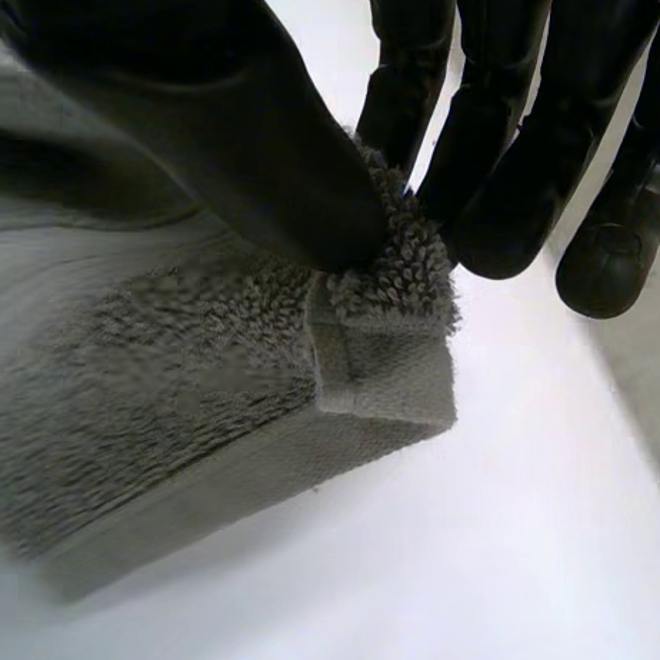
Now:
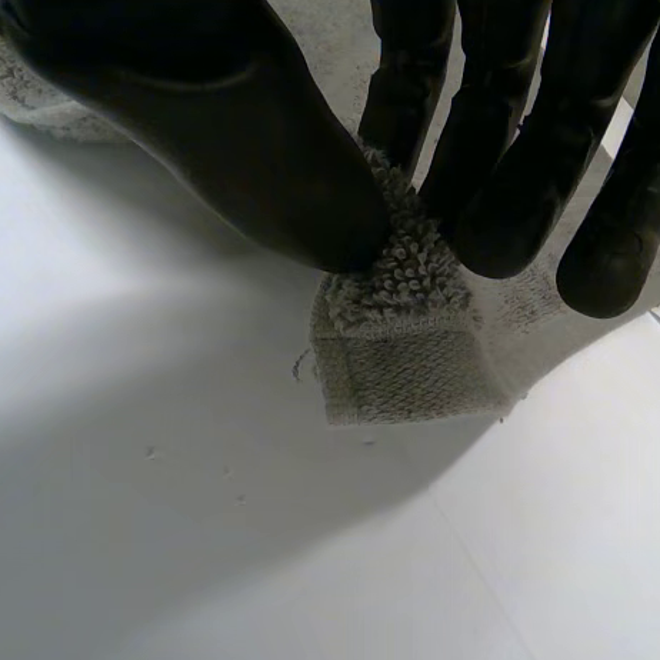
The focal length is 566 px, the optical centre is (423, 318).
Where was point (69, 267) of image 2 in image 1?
out of view
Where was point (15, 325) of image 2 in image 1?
out of view
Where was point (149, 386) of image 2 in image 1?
out of view
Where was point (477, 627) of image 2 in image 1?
out of view
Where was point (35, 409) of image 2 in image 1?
out of view
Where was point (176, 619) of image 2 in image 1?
out of view
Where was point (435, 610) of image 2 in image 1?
out of view
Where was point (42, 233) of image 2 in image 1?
out of view
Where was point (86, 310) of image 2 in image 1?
out of view
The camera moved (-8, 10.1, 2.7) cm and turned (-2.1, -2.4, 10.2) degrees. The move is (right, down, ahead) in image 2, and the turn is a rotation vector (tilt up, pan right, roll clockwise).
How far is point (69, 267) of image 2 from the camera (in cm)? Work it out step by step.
In image 1: out of view, so can't triangulate
Depth by eye ≈ 15.2 cm
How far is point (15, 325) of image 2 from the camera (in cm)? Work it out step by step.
In image 1: out of view, so can't triangulate
Depth by eye ≈ 13.6 cm
